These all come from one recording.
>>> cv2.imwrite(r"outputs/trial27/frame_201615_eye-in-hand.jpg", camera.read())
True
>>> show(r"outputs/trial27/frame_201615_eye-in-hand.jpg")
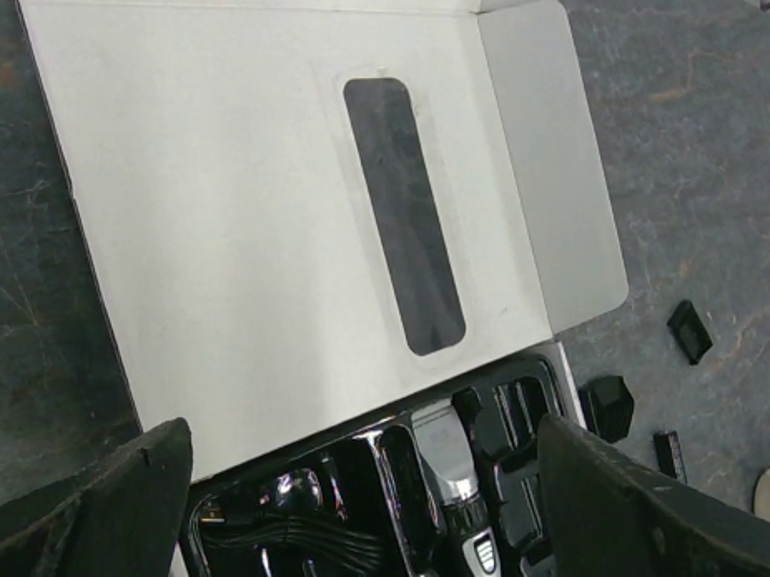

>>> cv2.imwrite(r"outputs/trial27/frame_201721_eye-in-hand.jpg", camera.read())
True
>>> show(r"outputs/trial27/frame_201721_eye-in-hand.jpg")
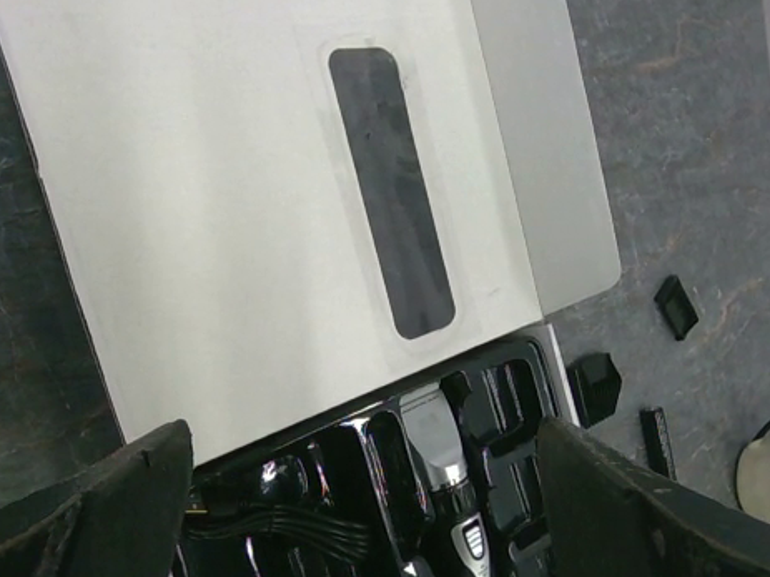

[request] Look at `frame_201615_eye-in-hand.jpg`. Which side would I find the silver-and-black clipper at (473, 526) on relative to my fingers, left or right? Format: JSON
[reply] {"result": "right"}
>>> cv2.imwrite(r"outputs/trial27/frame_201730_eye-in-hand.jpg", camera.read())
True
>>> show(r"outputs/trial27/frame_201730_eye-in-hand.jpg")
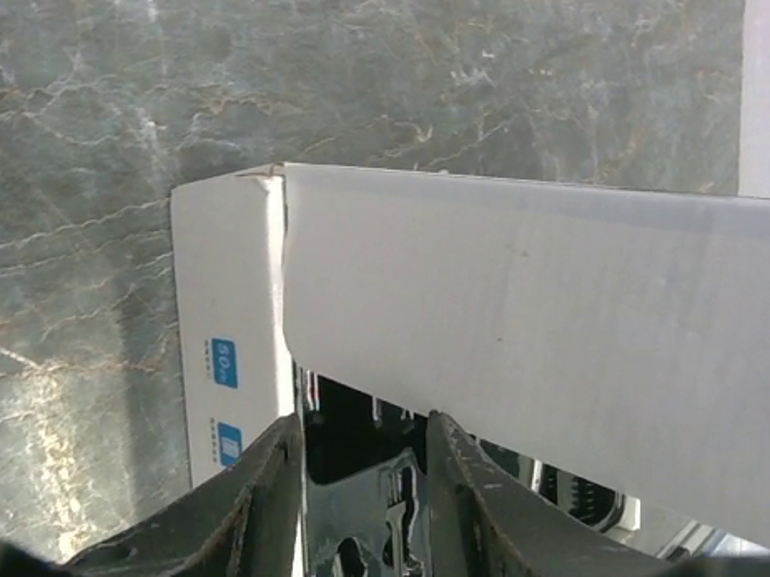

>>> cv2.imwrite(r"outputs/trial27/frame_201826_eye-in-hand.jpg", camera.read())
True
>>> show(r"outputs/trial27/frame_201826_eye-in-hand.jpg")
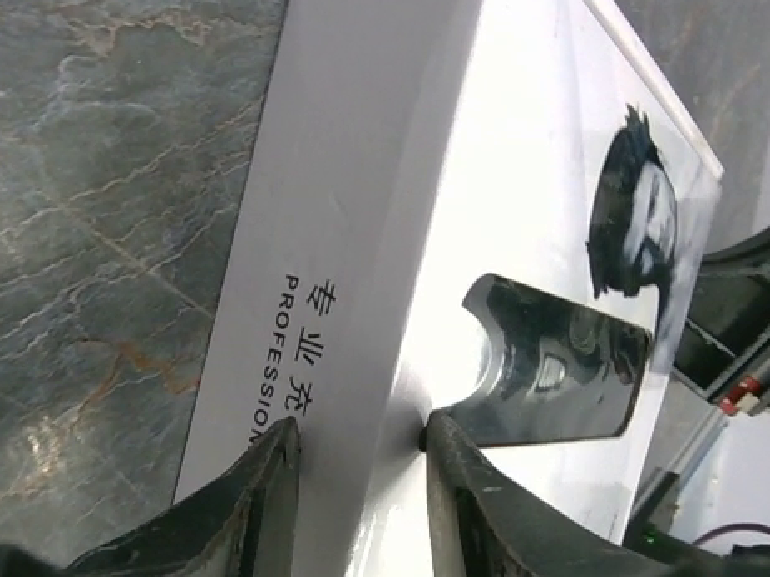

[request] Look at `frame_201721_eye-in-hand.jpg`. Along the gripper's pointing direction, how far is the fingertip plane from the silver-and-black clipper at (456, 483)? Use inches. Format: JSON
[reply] {"result_in": 3.9}
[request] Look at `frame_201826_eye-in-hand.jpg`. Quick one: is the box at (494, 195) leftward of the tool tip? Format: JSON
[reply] {"result": false}
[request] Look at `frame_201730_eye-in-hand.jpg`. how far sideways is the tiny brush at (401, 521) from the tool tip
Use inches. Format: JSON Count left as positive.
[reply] {"left_in": -0.5}
